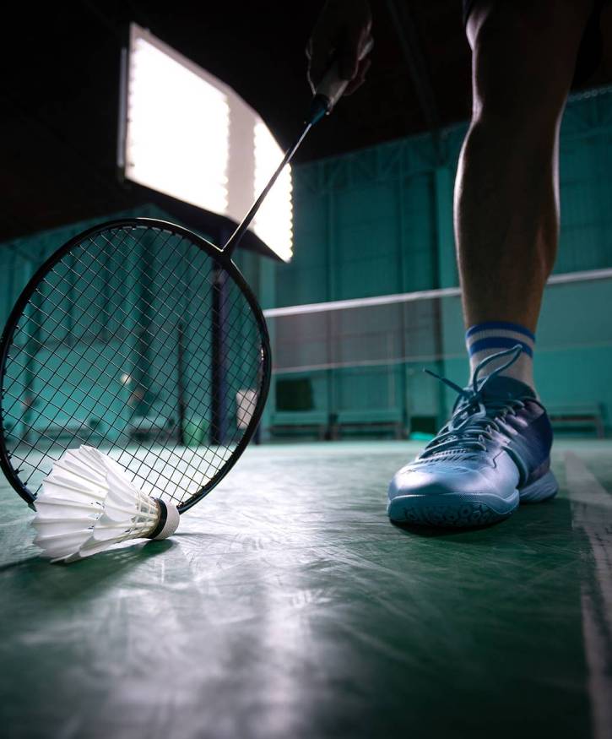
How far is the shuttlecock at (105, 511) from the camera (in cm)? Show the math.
Edge pixels: (32, 520), (179, 520)
Physical span ≈ 11.2 cm
Span in the image = 179 − 32 = 147 px
Focal length ≈ 540 px
Depth = focal length × physical span / span in the image = 540 × 11.2 / 147 = 41.1 cm
